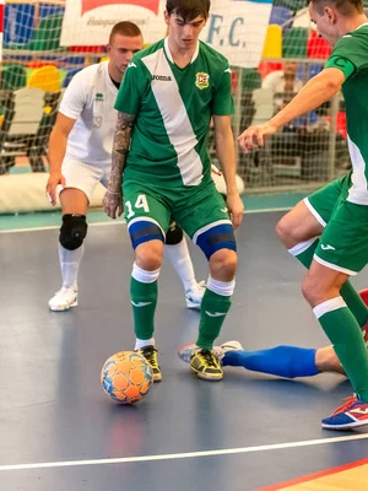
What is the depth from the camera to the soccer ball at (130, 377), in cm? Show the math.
Edge pixels: (126, 350), (126, 404)
Real size across the line of sight ≈ 23.8 cm
Apparent size = 404 - 350 = 54 px
Focal length ≈ 1240 px
Distance = focal length × real size / apparent size = 1240 × 23.8 / 54 = 546.5 cm
